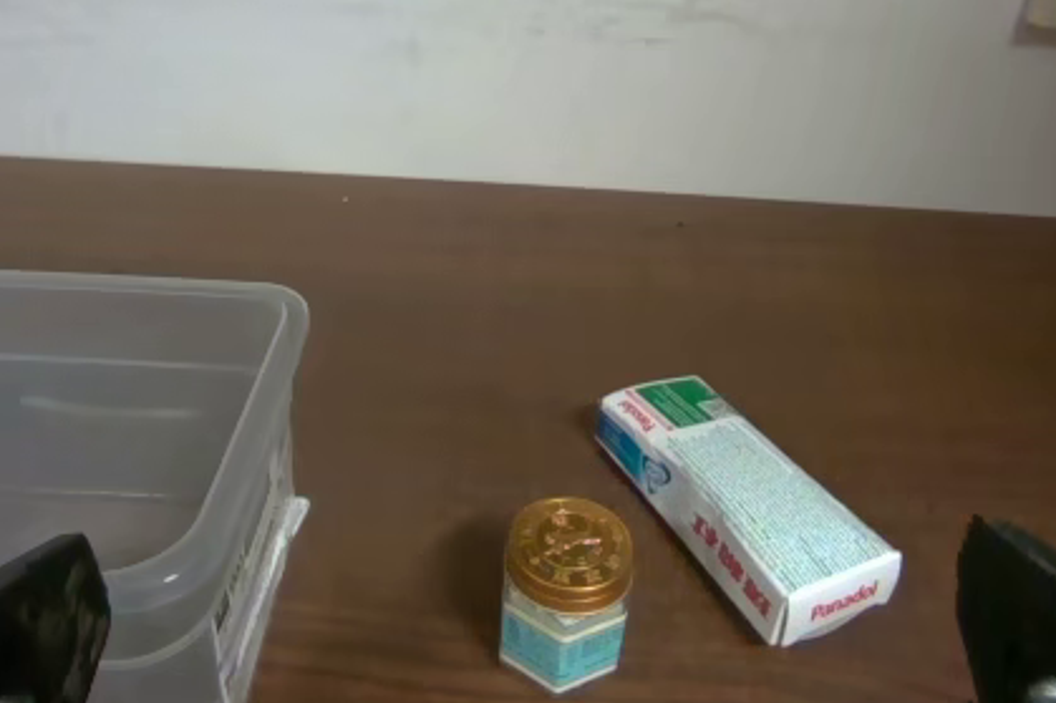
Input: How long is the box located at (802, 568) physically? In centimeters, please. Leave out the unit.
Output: 12.5
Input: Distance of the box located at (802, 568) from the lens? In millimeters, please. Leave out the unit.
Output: 273
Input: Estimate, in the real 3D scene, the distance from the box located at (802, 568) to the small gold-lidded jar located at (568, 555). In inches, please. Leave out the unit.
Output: 3.4
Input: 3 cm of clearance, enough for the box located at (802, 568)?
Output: no
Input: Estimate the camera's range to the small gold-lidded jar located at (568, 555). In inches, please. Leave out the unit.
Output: 9.8
